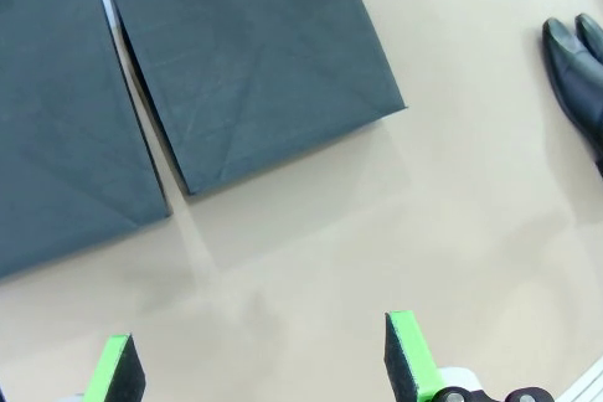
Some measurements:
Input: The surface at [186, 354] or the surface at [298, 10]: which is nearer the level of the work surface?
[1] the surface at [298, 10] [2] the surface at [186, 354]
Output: [2]
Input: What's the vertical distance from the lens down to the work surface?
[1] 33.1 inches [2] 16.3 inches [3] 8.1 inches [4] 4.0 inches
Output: [2]
